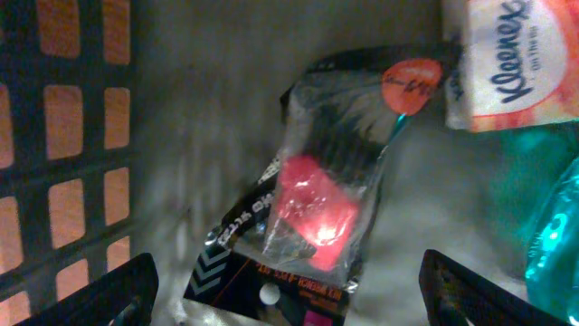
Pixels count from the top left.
In the displayed image, does the teal packet at pixel (552, 225) lie down or up relative to the Kleenex pack at pixel (511, 59)?
1: down
2: up
Answer:
1
If the gripper stays put, must the teal packet at pixel (552, 225) move to the right to align with it?
1: No
2: Yes
Answer:
1
From the Kleenex pack at pixel (511, 59), is the gripper toward the right or left edge of the image?
1: left
2: right
Answer:
1
Assess: does a 3.6 cm forward motion of the gripper take the fingertips past the teal packet at pixel (552, 225)?
1: Yes
2: No
Answer:
1
